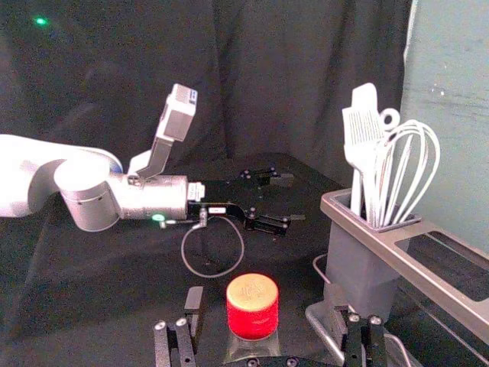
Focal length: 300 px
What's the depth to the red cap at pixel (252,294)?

The z-distance from the camera to the red cap at pixel (252,294) is 16.6 cm.

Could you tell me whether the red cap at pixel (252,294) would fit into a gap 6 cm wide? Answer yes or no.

Yes

